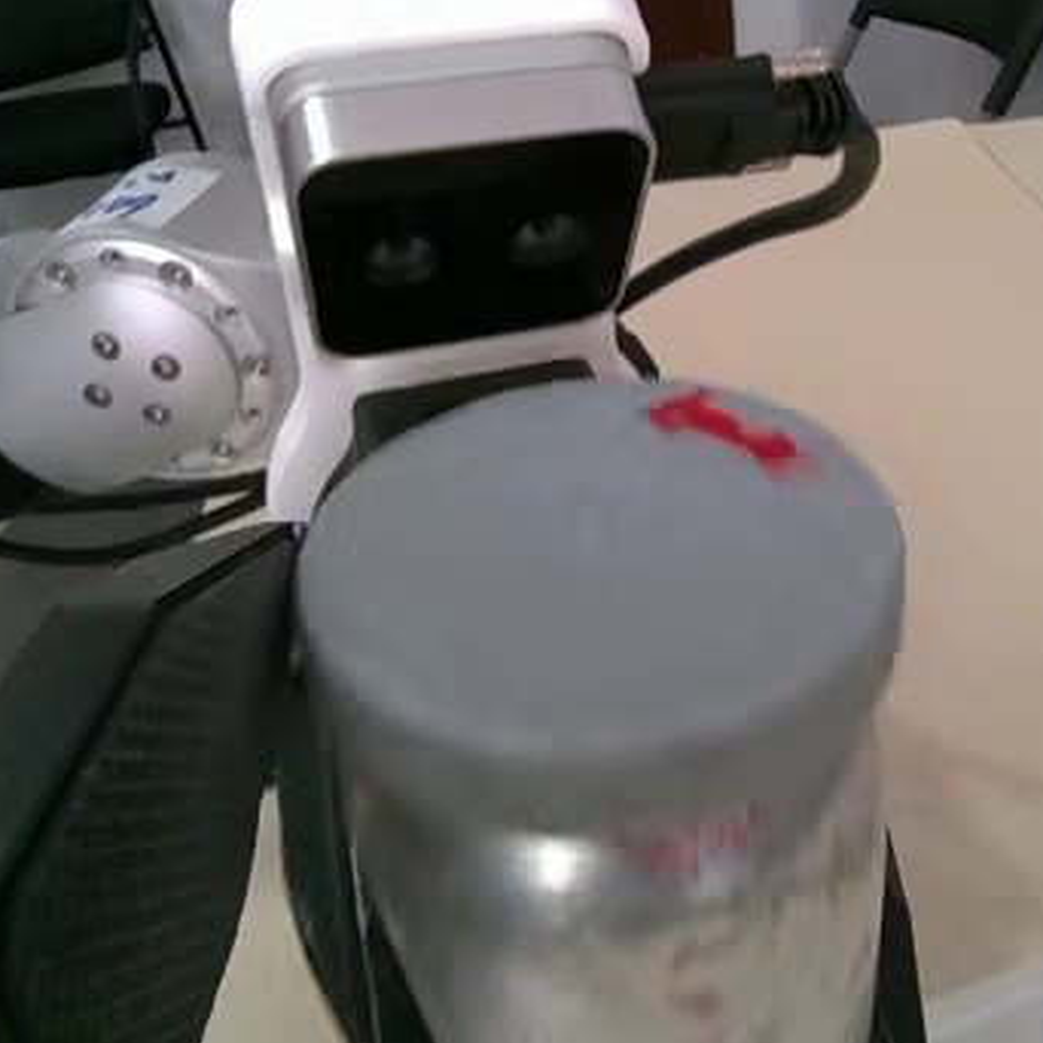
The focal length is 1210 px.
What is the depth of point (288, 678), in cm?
9.5
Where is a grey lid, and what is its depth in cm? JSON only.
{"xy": [593, 602], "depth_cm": 8.3}
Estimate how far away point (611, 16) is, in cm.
14.1
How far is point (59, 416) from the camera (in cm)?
24.4
